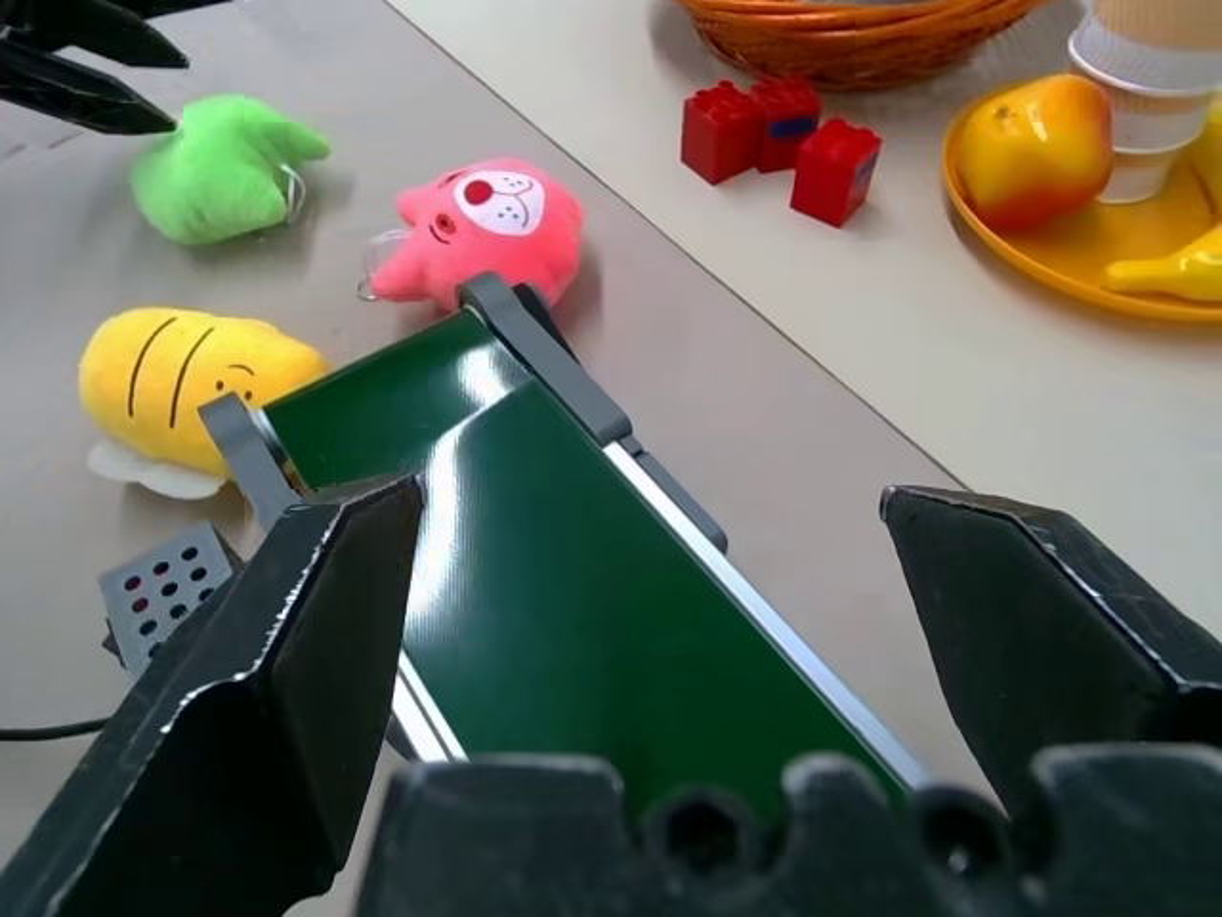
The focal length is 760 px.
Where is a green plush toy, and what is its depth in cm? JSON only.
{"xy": [222, 180], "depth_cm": 36.1}
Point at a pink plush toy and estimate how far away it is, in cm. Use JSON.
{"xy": [493, 214], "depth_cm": 31.7}
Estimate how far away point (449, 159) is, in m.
0.436
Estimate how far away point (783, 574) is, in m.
0.277
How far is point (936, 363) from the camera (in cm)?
33.5
